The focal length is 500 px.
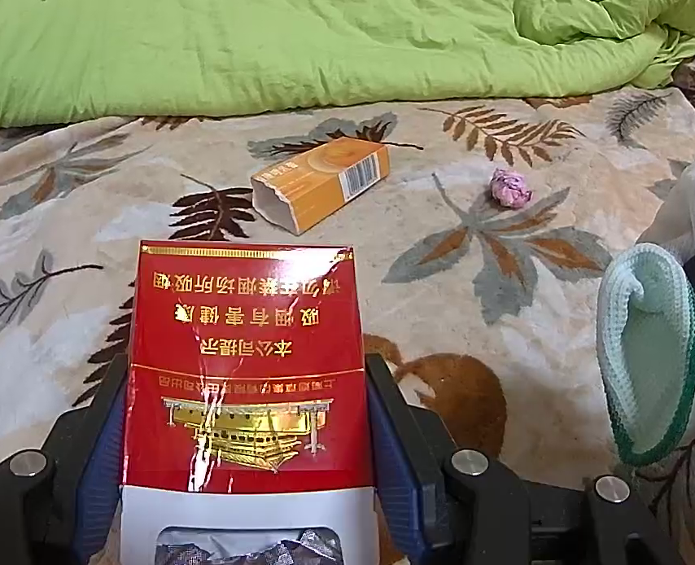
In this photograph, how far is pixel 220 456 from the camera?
0.098 m

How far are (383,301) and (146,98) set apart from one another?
1.207 ft

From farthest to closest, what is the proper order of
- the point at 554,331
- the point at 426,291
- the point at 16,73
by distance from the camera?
the point at 16,73 → the point at 426,291 → the point at 554,331

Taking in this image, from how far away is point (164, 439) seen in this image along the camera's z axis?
9.6 centimetres

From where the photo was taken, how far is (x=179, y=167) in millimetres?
391

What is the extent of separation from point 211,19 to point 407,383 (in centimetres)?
46.3

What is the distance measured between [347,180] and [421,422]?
27.1cm

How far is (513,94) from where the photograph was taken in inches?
21.31

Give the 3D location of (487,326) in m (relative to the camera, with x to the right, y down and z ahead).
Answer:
(0.075, 0.024, 0.259)

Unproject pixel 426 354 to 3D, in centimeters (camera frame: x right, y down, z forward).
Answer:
(4.0, 3.5, 24.3)

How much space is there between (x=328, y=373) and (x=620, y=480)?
0.221 ft

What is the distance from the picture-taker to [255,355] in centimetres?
11.0

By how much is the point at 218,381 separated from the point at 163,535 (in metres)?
0.036

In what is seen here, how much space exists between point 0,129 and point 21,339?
1.258 feet

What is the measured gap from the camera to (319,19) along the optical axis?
0.543m

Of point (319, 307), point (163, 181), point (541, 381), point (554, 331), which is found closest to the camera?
point (319, 307)

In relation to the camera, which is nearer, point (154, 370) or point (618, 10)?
point (154, 370)

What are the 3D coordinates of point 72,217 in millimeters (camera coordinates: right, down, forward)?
(-188, -43, 305)

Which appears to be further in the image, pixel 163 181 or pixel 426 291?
pixel 163 181

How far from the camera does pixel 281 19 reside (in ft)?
1.710

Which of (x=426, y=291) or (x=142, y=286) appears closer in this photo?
(x=142, y=286)

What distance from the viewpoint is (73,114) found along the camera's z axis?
463mm

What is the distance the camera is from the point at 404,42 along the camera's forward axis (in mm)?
557
